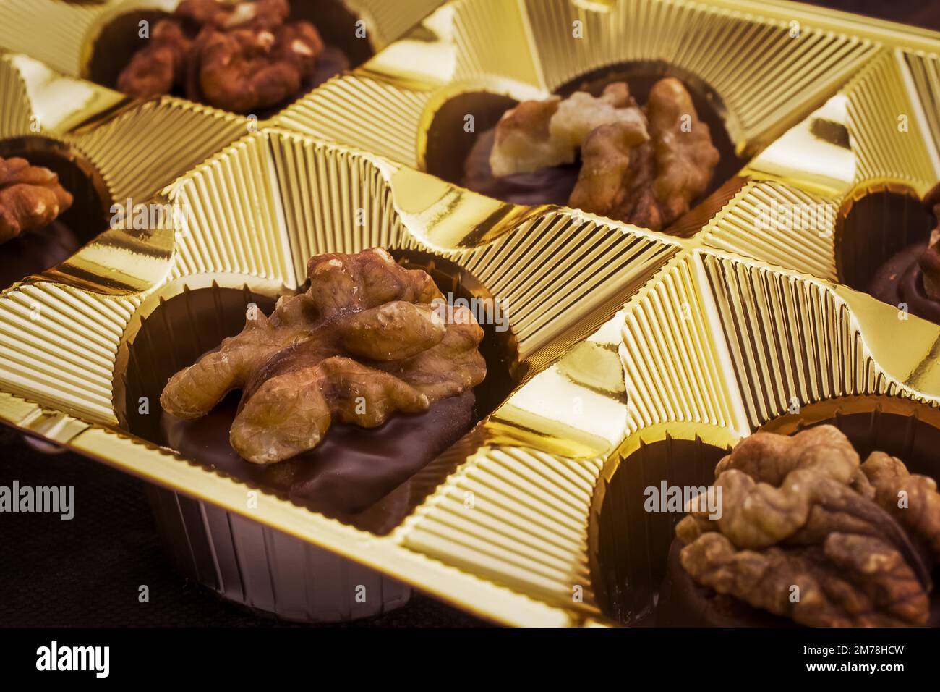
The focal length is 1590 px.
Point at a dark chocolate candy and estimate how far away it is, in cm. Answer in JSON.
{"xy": [335, 457], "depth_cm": 14.2}
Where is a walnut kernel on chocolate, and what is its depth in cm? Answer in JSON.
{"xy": [335, 357], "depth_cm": 14.3}
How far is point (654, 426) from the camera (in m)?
0.146
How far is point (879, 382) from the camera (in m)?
0.147
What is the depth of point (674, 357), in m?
0.151
